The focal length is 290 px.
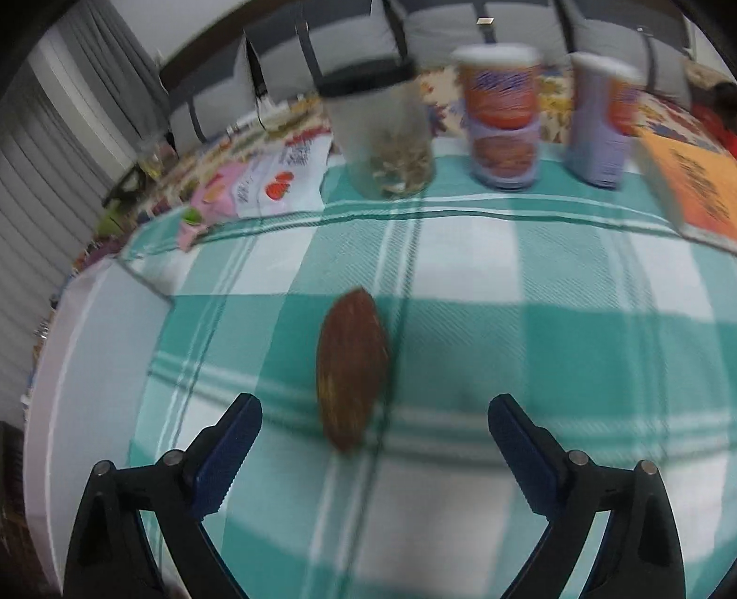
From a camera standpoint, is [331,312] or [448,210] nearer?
[331,312]

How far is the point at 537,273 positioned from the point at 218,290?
278 mm

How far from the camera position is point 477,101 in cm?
16.2

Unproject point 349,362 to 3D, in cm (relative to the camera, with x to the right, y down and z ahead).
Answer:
(-1.0, 3.1, 14.0)

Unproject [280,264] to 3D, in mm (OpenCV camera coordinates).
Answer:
(-78, -31, 247)

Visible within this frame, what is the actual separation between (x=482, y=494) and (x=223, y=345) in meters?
0.218

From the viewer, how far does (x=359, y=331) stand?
0.481ft

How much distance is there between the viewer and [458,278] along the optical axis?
0.183 meters

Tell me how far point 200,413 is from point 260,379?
6.8 cm

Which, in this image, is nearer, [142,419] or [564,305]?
[564,305]

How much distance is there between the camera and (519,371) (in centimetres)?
14.0

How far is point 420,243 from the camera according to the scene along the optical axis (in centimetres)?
20.9

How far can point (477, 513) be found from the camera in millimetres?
107

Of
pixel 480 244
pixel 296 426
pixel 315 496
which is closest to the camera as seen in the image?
pixel 315 496

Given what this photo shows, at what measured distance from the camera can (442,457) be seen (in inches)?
5.09

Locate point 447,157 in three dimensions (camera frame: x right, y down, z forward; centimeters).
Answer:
(7.9, -14.5, 26.2)

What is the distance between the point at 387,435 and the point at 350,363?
0.152ft

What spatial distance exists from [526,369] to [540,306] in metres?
0.042

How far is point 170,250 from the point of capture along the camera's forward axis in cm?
36.4

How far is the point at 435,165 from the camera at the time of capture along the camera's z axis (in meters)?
0.259

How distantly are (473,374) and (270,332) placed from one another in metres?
0.147

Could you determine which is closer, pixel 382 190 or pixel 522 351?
pixel 522 351

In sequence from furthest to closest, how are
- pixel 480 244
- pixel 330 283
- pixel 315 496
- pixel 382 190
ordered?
pixel 382 190 > pixel 330 283 > pixel 480 244 > pixel 315 496
